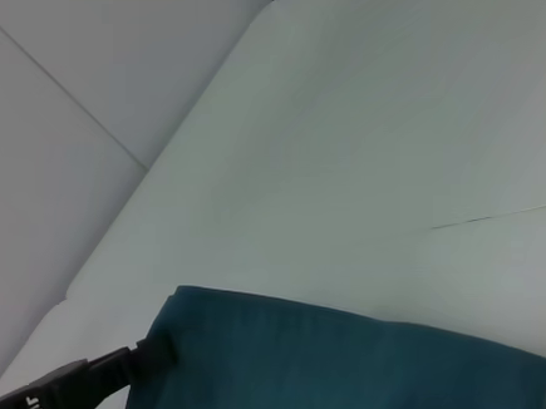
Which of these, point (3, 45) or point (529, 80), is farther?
point (3, 45)

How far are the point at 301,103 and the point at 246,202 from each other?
14.5 centimetres

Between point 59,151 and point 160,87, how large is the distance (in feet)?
0.60

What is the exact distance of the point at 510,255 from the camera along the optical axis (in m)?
0.43

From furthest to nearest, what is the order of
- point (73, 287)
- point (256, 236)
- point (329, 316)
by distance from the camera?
point (73, 287), point (256, 236), point (329, 316)

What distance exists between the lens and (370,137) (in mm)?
651

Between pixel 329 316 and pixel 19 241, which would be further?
pixel 19 241

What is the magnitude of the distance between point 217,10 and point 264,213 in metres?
0.56

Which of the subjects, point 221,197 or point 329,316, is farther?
point 221,197

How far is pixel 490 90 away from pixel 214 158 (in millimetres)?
393

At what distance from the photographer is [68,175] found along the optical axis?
3.193ft

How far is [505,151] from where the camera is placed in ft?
1.66

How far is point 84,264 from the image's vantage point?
974 mm

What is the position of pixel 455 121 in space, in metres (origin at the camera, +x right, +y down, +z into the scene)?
(0.137, -0.063, 0.575)

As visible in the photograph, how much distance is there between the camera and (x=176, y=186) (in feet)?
2.99

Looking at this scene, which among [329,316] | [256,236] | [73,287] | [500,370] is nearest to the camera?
[500,370]

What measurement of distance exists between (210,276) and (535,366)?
383 millimetres

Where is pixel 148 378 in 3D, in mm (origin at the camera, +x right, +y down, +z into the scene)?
(-79, 111, 486)

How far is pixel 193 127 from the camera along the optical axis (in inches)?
40.45

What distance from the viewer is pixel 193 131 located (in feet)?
3.33

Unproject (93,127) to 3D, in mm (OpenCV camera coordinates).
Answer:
(-236, -101, 1002)

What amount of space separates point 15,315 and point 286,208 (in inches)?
16.60

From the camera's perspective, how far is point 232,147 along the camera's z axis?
0.87 metres
